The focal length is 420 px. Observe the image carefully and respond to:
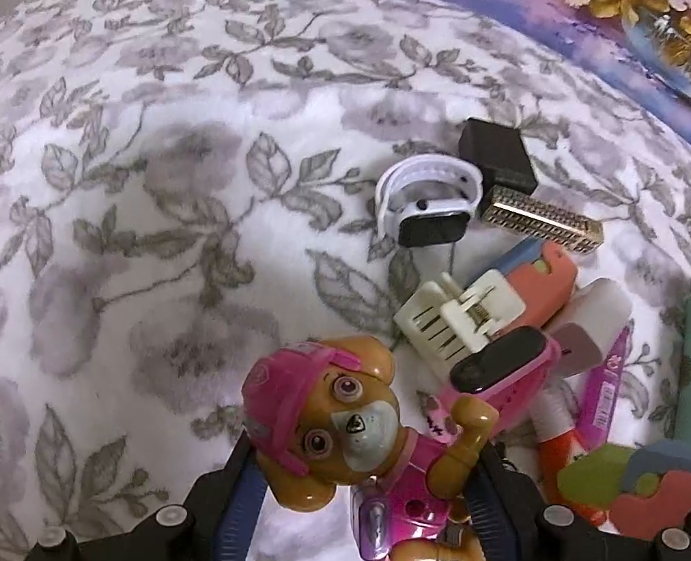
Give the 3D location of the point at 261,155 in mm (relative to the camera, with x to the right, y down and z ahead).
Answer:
(-49, -73, 233)

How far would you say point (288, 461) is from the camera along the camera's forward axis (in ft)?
0.277

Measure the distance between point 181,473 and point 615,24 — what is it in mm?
514

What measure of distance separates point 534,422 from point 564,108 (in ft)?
0.888

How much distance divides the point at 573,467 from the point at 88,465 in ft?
0.688

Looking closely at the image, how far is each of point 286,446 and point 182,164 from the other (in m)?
0.193

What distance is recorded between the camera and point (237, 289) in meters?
0.194

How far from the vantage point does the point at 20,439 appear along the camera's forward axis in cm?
14.4

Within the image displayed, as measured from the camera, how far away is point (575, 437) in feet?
0.525

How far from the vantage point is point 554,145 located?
27.7cm

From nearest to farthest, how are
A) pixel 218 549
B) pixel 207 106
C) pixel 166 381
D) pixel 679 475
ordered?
1. pixel 218 549
2. pixel 679 475
3. pixel 166 381
4. pixel 207 106

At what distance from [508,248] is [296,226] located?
11.8 cm

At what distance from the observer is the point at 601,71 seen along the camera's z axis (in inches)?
13.79

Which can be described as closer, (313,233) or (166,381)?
(166,381)

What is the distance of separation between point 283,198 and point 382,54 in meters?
0.171

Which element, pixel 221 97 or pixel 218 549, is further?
pixel 221 97

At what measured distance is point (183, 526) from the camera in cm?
6.7

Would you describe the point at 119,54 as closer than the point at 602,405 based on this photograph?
No

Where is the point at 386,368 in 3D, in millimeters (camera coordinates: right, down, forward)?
(10, 22, 102)

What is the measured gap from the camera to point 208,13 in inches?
12.31

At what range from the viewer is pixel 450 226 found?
20.3 centimetres

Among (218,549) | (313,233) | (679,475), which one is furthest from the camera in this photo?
(313,233)

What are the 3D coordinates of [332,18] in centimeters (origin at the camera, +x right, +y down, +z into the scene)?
(-1.4, -23.5, 32.2)
